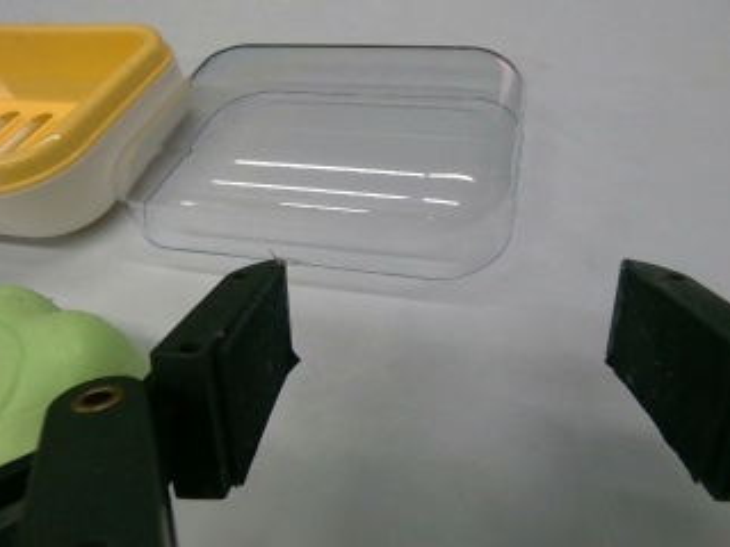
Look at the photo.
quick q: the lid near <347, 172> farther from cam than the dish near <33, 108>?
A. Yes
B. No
B. No
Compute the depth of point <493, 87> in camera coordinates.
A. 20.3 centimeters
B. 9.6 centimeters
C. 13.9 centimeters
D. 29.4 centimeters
A. 20.3 centimeters
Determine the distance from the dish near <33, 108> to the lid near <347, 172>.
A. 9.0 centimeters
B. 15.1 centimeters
B. 15.1 centimeters
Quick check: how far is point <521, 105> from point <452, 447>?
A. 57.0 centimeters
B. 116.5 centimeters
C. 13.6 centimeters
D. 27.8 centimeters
C. 13.6 centimeters
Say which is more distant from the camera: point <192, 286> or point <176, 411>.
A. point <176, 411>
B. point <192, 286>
B. point <192, 286>
